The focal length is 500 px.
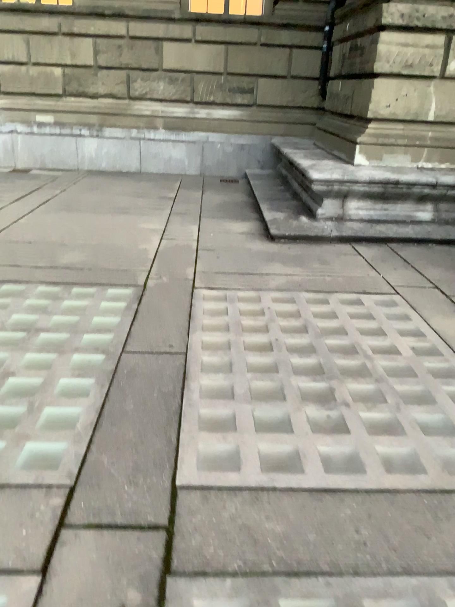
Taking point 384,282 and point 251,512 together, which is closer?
point 251,512

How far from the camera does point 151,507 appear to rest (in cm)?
191

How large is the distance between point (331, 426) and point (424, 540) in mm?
706

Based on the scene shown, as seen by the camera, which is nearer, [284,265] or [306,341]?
[306,341]

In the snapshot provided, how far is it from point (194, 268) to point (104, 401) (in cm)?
216

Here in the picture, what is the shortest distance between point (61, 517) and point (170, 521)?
0.40 meters

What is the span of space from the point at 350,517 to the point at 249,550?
0.43m

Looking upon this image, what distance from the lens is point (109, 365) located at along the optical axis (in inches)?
113

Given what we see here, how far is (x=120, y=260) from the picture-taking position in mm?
4602

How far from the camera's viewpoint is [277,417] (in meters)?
2.50

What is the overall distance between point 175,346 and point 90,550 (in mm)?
1545

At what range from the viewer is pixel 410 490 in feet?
6.72

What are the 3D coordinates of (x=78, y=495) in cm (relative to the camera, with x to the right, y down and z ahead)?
(-57, 76, 193)

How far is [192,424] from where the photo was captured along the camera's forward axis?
2412 mm

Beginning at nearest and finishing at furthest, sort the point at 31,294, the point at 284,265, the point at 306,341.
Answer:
the point at 306,341, the point at 31,294, the point at 284,265

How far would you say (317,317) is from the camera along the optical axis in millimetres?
3666

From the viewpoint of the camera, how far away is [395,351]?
325cm

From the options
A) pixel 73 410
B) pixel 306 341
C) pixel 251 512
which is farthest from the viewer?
pixel 306 341

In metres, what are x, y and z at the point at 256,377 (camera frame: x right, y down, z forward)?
(0.17, 0.46, 2.86)

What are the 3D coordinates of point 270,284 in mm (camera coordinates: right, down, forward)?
(369, -104, 4246)

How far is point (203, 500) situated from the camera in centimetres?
195

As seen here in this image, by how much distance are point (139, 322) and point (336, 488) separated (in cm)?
184

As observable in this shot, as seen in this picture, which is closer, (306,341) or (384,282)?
(306,341)
